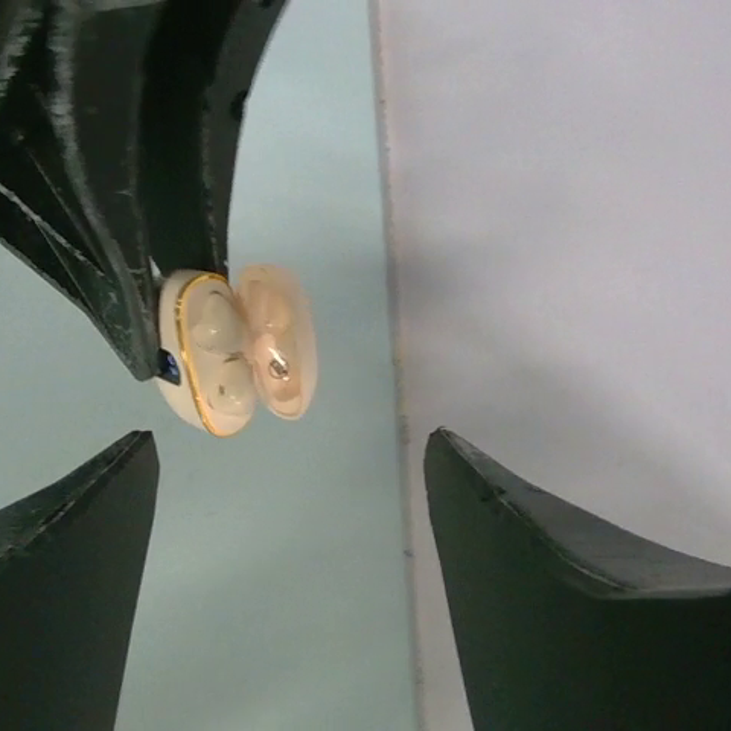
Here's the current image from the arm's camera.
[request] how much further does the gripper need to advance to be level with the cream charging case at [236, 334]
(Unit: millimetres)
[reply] Roughly 52 mm.
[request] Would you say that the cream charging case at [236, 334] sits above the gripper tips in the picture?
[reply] Yes.
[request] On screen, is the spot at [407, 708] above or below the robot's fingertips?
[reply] Below.
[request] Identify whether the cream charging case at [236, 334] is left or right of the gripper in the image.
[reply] Left.
